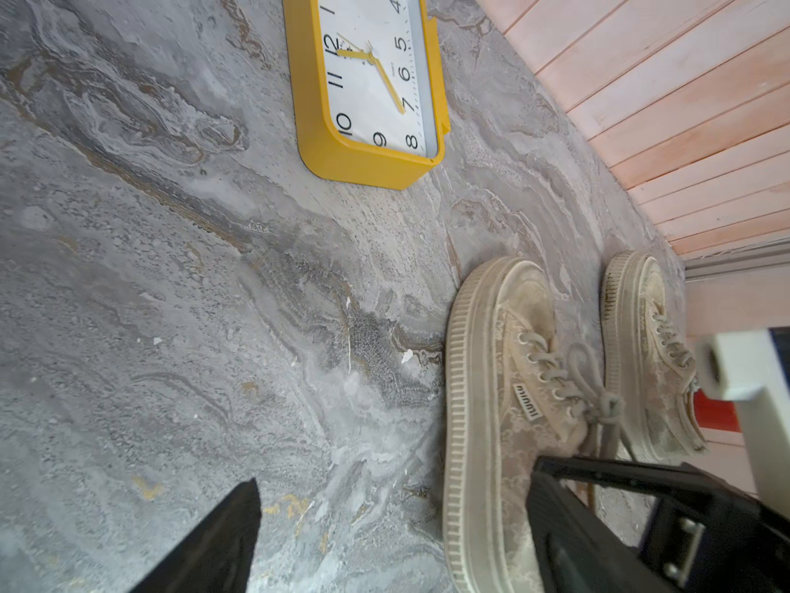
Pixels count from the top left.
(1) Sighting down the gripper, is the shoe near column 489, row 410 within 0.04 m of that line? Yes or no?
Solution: No
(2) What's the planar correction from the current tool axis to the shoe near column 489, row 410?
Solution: Right by 6.2 cm, then down by 7.0 cm
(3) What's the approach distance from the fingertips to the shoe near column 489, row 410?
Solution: 10.3 cm
